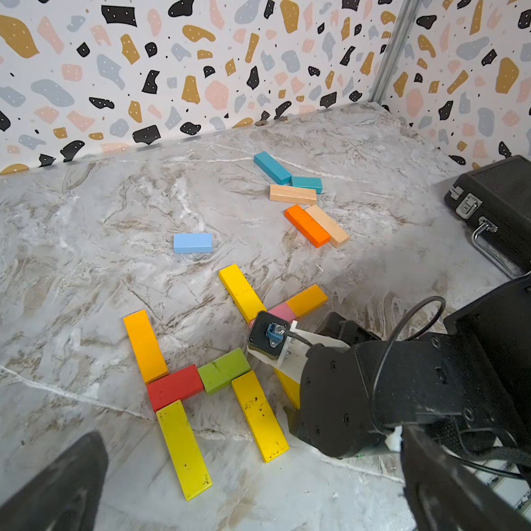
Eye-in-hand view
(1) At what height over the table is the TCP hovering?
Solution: I'd estimate 26.7 centimeters.
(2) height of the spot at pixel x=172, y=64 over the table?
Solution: Its height is 11.9 centimeters.
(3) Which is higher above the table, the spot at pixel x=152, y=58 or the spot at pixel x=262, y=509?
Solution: The spot at pixel x=152, y=58 is higher.
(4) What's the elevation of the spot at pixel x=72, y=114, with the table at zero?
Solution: It's 6.5 centimeters up.
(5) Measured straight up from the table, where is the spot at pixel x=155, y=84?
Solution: It's 9.1 centimeters up.
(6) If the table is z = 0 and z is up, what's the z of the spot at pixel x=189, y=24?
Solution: Its height is 17.3 centimeters.
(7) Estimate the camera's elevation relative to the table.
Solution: The camera is at 37.3 centimeters.
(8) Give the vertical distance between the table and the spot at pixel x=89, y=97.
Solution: Its height is 8.6 centimeters.
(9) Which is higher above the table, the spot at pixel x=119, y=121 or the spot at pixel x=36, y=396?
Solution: It's the spot at pixel x=119, y=121.
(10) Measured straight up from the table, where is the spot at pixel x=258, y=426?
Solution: Its height is 1.6 centimeters.
